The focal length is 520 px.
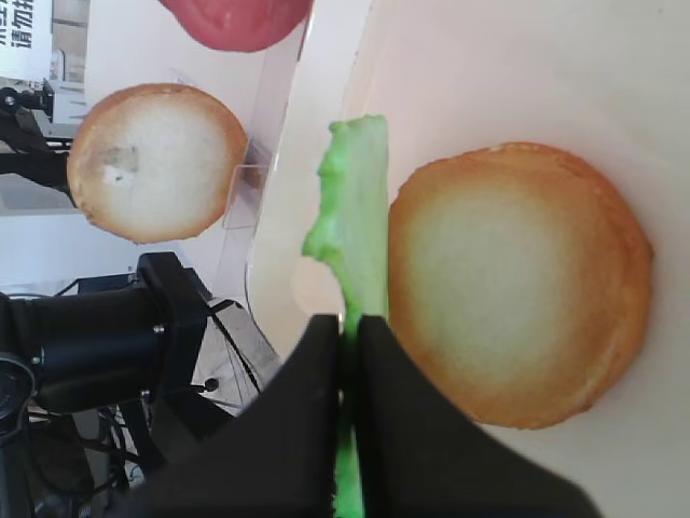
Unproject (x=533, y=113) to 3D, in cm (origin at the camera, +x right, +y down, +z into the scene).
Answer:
(6.1, -4.2, 17.4)

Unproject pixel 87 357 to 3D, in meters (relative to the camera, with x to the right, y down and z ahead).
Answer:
(-0.200, 0.089, 0.408)

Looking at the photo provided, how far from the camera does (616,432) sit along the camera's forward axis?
0.524 feet

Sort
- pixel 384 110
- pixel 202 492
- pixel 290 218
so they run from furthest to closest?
pixel 290 218
pixel 384 110
pixel 202 492

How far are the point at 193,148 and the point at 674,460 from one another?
0.256 metres

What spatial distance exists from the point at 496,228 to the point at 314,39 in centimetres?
12.4

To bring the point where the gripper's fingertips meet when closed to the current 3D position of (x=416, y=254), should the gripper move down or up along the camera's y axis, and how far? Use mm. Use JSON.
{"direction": "up", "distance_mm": 21}

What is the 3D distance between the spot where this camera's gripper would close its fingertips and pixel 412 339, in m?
0.085

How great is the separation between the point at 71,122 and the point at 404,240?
44.54 inches

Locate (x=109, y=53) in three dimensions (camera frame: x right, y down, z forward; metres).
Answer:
(-0.246, -0.194, 0.547)

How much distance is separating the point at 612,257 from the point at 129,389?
0.408 metres

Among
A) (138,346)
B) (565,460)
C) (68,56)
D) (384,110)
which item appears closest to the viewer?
(565,460)

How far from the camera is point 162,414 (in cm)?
45.9

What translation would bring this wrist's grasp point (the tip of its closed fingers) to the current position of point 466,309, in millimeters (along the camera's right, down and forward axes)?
(41, -2, 60)

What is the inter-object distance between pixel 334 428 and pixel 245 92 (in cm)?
25.9

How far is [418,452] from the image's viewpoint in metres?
0.065

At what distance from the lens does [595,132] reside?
15.9cm

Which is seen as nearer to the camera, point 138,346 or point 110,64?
point 138,346

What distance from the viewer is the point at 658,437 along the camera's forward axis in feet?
0.495

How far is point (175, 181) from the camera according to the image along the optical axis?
298 millimetres

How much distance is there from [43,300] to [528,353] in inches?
15.32

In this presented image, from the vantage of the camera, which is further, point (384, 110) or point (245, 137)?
point (245, 137)

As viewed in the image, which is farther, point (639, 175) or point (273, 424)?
point (639, 175)

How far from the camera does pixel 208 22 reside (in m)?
0.227

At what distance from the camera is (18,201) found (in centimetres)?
90.9

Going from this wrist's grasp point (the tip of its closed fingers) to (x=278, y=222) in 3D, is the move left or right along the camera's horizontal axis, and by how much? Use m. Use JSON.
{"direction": "left", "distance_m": 0.036}

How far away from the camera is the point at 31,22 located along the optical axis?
2.385m
